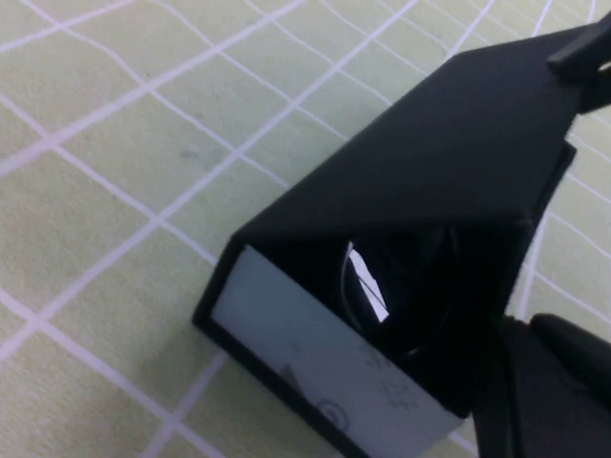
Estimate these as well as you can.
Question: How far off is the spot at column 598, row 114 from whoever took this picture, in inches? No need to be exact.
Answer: 15 inches.

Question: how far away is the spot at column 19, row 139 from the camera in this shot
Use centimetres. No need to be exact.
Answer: 17 centimetres.

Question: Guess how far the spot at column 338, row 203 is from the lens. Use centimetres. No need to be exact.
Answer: 14 centimetres.

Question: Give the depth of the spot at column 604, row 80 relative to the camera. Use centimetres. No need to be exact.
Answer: 15 centimetres.

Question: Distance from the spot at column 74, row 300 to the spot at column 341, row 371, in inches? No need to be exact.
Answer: 3 inches.

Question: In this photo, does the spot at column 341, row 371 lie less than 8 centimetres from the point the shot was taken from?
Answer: No.

